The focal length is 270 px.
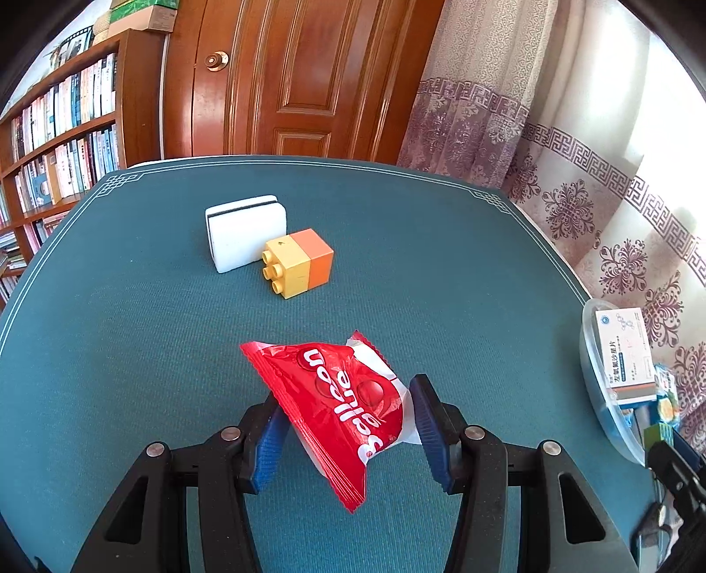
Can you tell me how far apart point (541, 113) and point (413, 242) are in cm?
52.4

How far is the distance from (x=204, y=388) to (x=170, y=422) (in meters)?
0.031

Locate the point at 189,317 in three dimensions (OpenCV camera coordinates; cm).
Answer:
(-11.5, 0.5, 16.4)

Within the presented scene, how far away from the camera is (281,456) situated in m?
0.123

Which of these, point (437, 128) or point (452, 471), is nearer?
point (452, 471)

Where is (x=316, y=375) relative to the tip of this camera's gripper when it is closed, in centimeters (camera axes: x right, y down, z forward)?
(-1.3, -1.2, -3.8)

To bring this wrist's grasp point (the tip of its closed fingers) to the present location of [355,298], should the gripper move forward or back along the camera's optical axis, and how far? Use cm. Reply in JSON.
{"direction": "forward", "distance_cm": 7.7}

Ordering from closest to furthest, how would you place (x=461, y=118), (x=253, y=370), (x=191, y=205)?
1. (x=253, y=370)
2. (x=191, y=205)
3. (x=461, y=118)

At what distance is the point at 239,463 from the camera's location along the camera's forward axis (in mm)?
66

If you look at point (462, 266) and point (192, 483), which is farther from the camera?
point (462, 266)

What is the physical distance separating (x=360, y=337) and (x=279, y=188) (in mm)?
252

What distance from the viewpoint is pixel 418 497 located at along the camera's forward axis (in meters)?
0.120

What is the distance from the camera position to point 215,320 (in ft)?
0.551

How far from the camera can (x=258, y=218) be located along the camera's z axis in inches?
7.17

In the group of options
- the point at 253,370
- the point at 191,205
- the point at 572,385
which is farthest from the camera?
the point at 191,205

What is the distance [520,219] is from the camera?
41.2 centimetres

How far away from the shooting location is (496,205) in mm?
423

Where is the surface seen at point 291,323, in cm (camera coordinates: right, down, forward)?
(-4.3, 0.9, 18.0)

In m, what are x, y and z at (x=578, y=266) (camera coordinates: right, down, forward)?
(0.381, -0.075, 0.344)

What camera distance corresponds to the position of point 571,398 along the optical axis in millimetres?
180

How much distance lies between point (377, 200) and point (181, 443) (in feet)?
1.050

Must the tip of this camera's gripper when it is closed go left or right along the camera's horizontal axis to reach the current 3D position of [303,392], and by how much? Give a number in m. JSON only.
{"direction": "left", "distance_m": 0.017}

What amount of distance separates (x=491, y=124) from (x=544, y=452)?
22.87 inches

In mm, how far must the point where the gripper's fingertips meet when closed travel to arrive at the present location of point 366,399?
33

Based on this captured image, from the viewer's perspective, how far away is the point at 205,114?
0.605 meters

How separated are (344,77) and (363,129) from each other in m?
0.202

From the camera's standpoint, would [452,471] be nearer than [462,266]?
Yes
